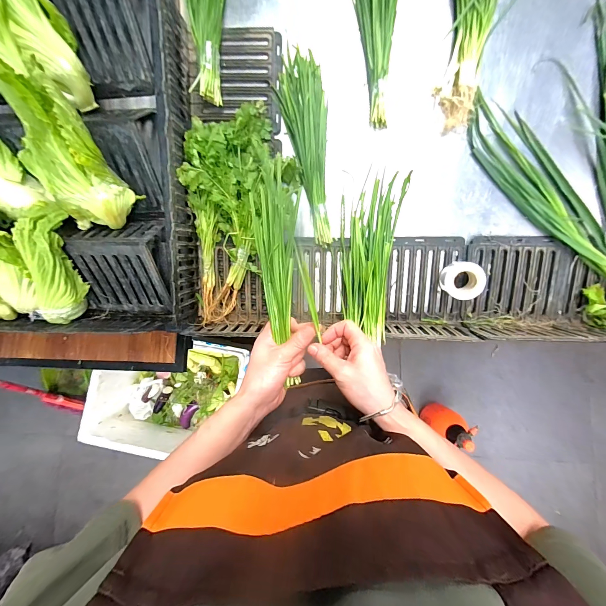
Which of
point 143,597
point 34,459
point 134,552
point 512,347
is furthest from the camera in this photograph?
point 34,459

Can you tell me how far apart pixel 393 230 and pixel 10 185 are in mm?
704

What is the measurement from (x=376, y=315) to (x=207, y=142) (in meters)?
0.43

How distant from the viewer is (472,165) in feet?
1.80

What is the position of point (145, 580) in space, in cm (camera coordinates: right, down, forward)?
(-9.3, 16.5, 17.4)

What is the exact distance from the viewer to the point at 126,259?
559 mm

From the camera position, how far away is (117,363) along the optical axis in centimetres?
81.6

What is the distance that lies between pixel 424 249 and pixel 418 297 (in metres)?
0.10

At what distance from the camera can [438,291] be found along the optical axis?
1.949 ft

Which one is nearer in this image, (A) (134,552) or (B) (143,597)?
(B) (143,597)

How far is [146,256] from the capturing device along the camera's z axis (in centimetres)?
54.1

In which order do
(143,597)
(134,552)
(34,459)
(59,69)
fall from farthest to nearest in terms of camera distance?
1. (34,459)
2. (59,69)
3. (134,552)
4. (143,597)

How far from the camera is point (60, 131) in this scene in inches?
17.40

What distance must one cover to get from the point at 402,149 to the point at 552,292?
0.41 metres

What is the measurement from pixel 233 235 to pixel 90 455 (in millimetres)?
1399

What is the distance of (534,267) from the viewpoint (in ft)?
1.87

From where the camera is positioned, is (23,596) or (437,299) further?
(437,299)

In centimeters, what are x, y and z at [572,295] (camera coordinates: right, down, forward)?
(53.0, -1.5, 57.7)

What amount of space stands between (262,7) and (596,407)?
1920mm

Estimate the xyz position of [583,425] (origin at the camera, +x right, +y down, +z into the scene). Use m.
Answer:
(1.314, 0.574, 1.377)

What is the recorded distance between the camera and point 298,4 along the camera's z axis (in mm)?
530

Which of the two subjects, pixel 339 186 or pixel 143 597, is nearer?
pixel 143 597

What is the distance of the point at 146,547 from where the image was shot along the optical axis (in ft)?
0.64
